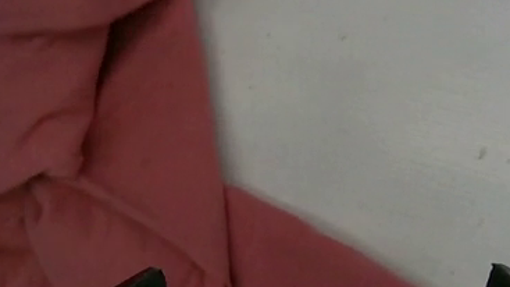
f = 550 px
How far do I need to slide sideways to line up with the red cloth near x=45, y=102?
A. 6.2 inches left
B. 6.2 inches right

A.

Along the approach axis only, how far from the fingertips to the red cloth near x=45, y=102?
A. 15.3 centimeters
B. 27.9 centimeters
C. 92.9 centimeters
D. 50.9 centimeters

A.

